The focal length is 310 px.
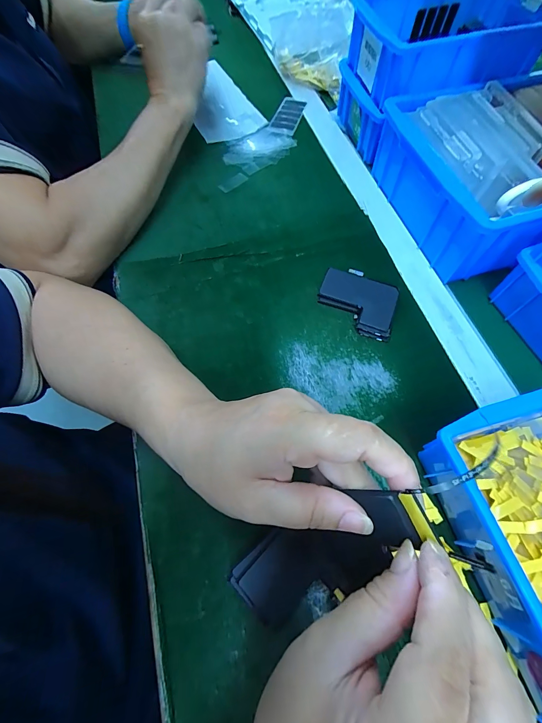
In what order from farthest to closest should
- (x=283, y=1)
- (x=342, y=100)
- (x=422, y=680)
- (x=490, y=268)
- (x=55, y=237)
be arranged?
(x=283, y=1) > (x=342, y=100) > (x=490, y=268) > (x=55, y=237) > (x=422, y=680)

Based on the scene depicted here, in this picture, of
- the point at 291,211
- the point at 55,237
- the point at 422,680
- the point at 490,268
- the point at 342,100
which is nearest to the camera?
the point at 422,680

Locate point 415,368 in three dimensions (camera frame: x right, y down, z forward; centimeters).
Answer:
(13.6, 0.6, 29.2)

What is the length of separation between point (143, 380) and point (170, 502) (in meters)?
0.108

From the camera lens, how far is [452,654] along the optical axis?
96 millimetres

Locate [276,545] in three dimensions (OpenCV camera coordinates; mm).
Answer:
(4, 130, 219)

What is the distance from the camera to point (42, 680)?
0.561 ft

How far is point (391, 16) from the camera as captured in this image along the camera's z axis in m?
0.389

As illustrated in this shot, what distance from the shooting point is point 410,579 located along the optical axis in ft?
0.401

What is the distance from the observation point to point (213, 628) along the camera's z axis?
211mm

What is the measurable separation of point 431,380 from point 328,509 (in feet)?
0.647

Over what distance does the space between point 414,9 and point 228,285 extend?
42.3cm

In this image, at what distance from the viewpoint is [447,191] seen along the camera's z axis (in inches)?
10.99

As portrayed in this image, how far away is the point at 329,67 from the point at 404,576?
0.628m

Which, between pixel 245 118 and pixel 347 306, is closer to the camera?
pixel 347 306

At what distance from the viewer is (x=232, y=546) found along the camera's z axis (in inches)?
9.04

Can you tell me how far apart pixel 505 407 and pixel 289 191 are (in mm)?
344

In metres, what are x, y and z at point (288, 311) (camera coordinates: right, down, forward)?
(0.018, -0.051, 0.317)

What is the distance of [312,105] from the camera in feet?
1.573

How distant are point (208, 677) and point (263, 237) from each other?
38.5 centimetres

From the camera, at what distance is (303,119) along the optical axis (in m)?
0.467

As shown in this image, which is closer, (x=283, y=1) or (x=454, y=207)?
(x=454, y=207)

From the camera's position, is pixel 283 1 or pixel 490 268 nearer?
pixel 490 268
